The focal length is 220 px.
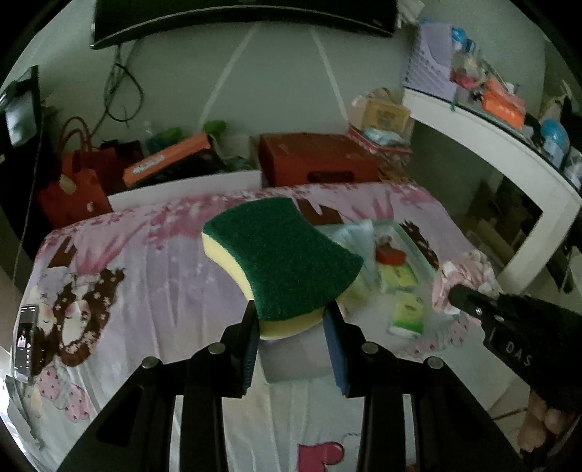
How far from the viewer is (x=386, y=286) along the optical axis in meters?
0.302

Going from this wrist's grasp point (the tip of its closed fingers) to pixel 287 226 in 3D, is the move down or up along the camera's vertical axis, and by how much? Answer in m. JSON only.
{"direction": "up", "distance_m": 0.051}

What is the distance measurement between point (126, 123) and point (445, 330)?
99.9 centimetres

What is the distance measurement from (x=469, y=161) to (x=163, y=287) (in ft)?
5.456

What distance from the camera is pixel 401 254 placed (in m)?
0.327

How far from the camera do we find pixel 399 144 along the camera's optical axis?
66.6 centimetres

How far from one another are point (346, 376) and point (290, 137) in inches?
29.48

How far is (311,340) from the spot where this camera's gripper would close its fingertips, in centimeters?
15.8

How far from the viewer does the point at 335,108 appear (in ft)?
2.304

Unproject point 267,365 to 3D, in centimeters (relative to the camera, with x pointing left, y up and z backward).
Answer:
(2.7, -13.7, -23.8)

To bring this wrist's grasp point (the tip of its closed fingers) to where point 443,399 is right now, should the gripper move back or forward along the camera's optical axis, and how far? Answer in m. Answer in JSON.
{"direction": "back", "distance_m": 0.085}

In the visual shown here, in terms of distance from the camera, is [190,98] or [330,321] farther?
[190,98]

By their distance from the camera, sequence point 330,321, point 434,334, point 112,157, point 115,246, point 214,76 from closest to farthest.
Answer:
1. point 330,321
2. point 434,334
3. point 115,246
4. point 112,157
5. point 214,76

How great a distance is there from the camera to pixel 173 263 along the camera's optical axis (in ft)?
1.098

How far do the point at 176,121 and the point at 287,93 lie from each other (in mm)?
389

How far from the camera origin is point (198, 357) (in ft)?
0.230

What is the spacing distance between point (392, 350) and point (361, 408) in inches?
3.51

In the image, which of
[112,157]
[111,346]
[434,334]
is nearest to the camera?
[111,346]

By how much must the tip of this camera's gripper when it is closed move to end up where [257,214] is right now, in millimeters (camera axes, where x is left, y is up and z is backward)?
(23, 59, -24)

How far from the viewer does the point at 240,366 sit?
71 millimetres

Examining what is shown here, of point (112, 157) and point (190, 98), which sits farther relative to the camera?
point (190, 98)

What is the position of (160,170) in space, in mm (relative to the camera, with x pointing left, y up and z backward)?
(301, 185, -433)

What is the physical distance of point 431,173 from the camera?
1.018 m

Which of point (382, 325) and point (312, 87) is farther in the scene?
point (312, 87)

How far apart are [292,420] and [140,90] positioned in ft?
2.968

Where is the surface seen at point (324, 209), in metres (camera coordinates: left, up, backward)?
(-0.073, 0.086, -0.464)

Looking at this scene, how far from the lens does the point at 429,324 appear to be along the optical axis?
10.92 inches
